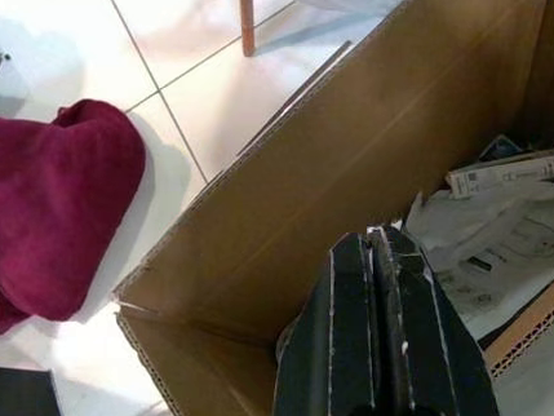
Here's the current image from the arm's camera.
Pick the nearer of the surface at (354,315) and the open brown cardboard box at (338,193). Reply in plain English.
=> Going with the surface at (354,315).
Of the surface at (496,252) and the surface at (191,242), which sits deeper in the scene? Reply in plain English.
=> The surface at (496,252), by depth.
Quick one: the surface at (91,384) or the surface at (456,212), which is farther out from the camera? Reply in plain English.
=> The surface at (91,384) is deeper.
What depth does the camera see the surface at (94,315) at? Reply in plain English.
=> 86.3 cm from the camera.
